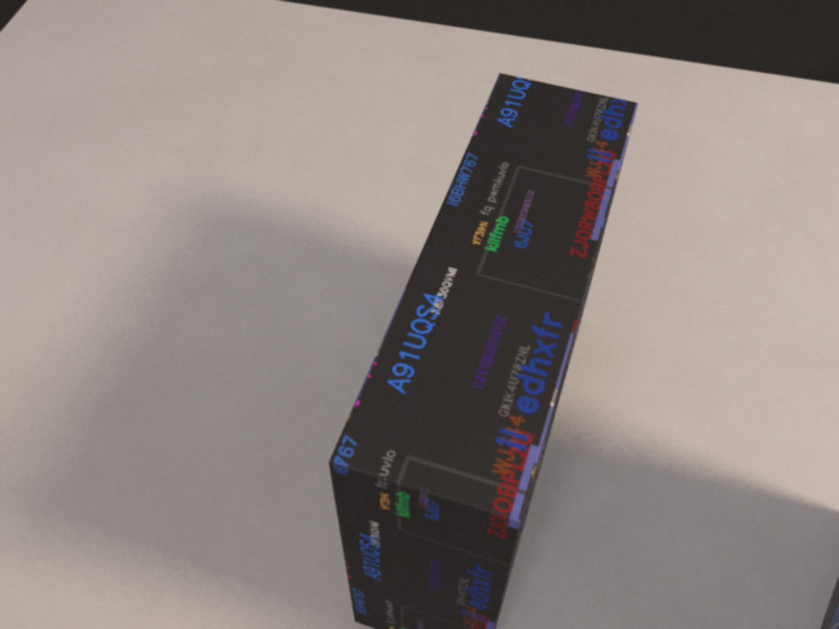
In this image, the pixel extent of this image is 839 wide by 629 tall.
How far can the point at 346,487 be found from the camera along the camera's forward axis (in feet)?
0.914

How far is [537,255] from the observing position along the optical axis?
1.038 feet

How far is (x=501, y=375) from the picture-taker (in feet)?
0.939

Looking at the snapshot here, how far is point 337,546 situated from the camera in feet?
1.354

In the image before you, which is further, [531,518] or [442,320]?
[531,518]

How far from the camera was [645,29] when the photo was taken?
6.339 ft

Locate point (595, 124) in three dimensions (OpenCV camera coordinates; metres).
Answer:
(0.071, -0.077, 0.358)

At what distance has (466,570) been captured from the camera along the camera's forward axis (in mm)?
300

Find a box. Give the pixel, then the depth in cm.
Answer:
(477, 362), 28.9 cm

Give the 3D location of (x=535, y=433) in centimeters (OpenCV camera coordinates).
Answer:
(3.6, 3.7, 27.3)

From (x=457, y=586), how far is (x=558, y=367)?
0.296 feet

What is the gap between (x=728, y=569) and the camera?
40.7 centimetres

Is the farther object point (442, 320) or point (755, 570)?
point (755, 570)

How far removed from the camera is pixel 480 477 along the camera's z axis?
26.5cm

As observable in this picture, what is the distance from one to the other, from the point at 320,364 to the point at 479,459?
0.715 feet

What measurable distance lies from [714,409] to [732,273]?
96 mm

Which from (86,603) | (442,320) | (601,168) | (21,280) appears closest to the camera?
(442,320)
